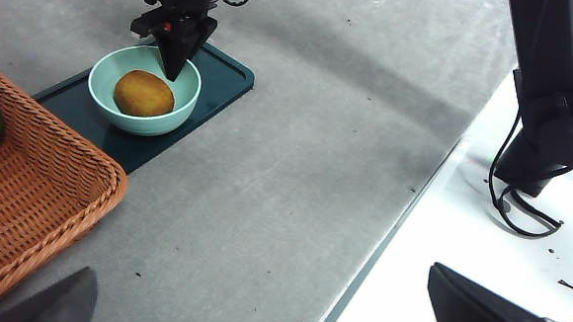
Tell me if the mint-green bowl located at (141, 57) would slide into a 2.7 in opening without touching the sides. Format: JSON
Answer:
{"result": false}
